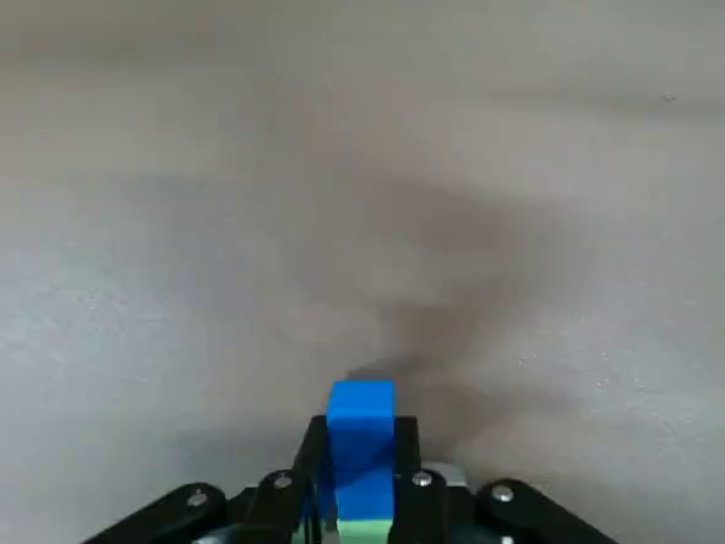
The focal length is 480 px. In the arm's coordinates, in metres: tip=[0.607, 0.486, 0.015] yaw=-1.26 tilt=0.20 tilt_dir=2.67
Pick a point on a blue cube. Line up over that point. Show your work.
Blue cube: at (361, 418)
Spot straight below the gripper: (367, 436)
Gap right in the image ≈ 0.002 m
Gap up in the image ≈ 0.018 m
Image right, in the arm's axes = (cos(yaw), sin(yaw)) = (cos(-1.26), sin(-1.26)) = (0.306, -0.952)
Image up, in the arm's axes = (-sin(yaw), cos(yaw)) = (0.952, 0.306)
Move = gap right × image right + gap up × image up = 0.002 × (0.306, -0.952) + 0.018 × (0.952, 0.306) = (0.018, 0.004) m
Target = tip + move = (0.607, 0.486) + (0.018, 0.004) = (0.625, 0.490) m
Distance to move = √(0.018² + 0.004²) = 0.018 m
Lined up to begin with (within 0.02 m)? 0.018 < 0.02, so yes
